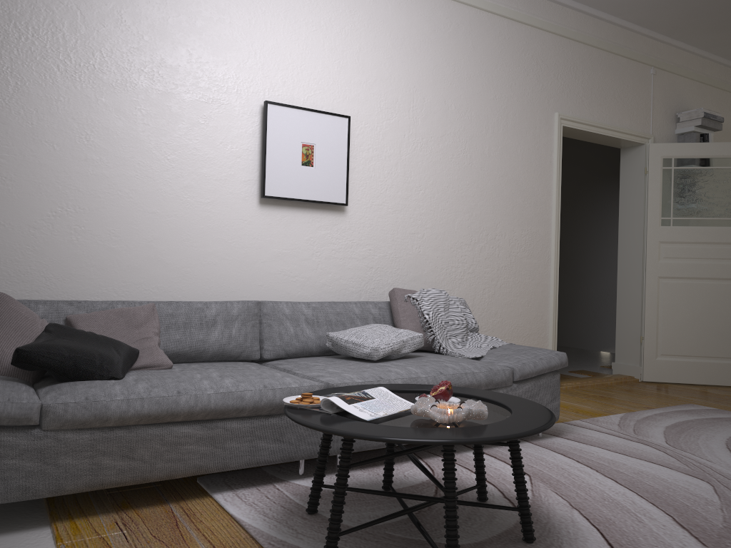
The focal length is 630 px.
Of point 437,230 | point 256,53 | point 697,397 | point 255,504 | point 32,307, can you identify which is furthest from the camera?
point 697,397

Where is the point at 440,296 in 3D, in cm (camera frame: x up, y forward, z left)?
(-14, 395, -31)

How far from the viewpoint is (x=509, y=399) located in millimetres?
2414

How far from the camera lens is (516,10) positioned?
4.90m

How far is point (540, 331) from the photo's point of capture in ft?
16.7

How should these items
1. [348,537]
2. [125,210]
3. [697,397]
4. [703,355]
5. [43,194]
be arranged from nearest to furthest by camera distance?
1. [348,537]
2. [43,194]
3. [125,210]
4. [697,397]
5. [703,355]

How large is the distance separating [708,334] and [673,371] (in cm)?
45

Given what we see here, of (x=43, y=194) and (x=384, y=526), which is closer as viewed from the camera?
(x=384, y=526)

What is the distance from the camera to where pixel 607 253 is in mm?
8316

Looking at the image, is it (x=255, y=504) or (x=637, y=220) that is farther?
(x=637, y=220)

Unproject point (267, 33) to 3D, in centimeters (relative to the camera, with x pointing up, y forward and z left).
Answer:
(145, 380, 74)

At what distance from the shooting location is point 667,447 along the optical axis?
11.2 feet

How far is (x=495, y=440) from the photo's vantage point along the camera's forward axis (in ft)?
5.97

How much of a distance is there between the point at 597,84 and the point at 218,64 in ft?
10.9

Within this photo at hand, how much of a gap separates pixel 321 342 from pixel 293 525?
1444mm

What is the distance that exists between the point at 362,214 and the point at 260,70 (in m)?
1.09

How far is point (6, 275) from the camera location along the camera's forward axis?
309 centimetres

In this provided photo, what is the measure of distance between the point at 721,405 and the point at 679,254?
4.93 ft

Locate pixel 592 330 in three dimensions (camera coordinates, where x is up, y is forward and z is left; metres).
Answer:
(-0.75, 8.49, -2.71)

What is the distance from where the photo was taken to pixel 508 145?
488cm

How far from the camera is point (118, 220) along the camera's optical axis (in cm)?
336

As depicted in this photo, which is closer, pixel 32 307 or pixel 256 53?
pixel 32 307

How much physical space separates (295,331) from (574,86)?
10.8ft
